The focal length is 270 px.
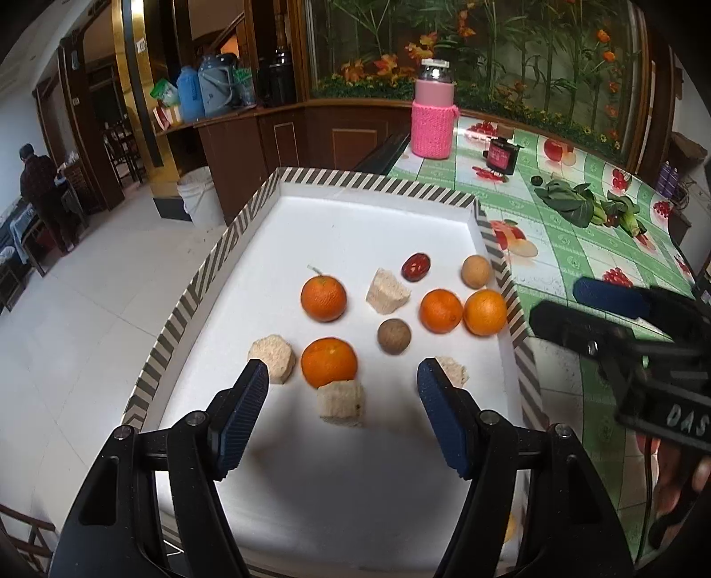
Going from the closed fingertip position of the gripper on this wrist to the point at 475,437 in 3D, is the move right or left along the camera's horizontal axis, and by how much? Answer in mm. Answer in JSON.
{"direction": "right", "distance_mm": 40}

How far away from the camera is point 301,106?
1.11m

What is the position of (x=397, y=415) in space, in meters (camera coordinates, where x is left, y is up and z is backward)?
(-0.032, -0.072, -0.147)

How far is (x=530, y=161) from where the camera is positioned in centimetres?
44.8

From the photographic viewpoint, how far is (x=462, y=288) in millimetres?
214

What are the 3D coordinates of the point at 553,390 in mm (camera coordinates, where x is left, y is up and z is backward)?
(-155, -73, -148)

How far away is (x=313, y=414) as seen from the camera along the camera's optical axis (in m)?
0.15

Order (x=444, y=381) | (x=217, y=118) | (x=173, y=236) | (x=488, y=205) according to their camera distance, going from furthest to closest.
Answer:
1. (x=173, y=236)
2. (x=217, y=118)
3. (x=488, y=205)
4. (x=444, y=381)

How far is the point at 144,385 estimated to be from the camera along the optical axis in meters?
0.12

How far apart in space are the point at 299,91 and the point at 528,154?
1122 mm

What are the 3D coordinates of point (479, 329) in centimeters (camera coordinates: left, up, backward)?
(-9.4, -2.6, -17.2)

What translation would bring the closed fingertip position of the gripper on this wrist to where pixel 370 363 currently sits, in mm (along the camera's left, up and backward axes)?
(-18, -11, -40)

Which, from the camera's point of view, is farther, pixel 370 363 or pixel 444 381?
pixel 370 363

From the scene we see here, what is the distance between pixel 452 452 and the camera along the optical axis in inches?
2.74

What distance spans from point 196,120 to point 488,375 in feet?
5.56

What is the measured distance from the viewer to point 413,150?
1.459 ft

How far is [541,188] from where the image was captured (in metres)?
0.36

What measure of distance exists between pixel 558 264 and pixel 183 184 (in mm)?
1929

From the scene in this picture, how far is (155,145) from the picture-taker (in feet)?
4.57

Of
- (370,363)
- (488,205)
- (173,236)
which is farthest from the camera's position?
(173,236)

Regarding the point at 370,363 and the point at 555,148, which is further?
the point at 555,148

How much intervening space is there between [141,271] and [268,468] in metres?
1.83

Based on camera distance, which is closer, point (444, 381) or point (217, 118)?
point (444, 381)

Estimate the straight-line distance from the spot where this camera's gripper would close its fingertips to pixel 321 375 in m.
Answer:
0.02

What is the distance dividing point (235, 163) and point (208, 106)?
37.8 cm

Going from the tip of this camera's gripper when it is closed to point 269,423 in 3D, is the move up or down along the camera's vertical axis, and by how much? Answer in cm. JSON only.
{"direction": "down", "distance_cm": 4.2}

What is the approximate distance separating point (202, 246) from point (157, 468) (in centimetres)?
171.8
